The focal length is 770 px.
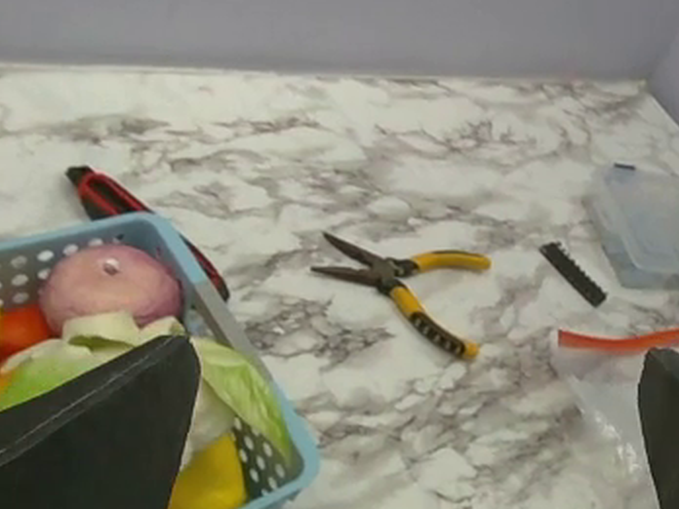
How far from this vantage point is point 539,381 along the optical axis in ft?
2.00

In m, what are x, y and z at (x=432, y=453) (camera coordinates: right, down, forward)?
(0.066, 0.142, 0.538)

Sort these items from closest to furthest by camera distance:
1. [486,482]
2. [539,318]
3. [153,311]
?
[153,311] → [486,482] → [539,318]

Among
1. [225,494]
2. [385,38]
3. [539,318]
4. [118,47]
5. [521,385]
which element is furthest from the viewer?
[385,38]

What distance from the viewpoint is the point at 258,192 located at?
67.1 centimetres

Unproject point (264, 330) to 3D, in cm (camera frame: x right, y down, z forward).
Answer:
(-5.3, 5.6, 57.3)

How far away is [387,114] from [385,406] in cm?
35.6

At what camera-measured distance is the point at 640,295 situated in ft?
2.36

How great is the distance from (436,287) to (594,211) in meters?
0.24

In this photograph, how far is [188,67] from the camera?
761 mm

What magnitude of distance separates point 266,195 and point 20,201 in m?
0.19

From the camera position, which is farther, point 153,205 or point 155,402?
point 153,205

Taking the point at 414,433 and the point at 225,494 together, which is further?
the point at 414,433

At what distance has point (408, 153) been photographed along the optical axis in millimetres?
768

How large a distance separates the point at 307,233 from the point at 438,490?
243mm

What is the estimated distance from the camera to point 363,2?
777 millimetres

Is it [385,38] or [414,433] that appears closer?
[414,433]

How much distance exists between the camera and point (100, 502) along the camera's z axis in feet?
0.38

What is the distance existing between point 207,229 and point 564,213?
36.8 cm

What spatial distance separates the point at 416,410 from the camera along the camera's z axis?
56.0cm

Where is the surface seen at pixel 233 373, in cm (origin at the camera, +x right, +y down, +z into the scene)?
(-5.0, 5.8, 38.0)

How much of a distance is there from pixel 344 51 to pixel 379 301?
319 millimetres

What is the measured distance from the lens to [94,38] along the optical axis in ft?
2.33
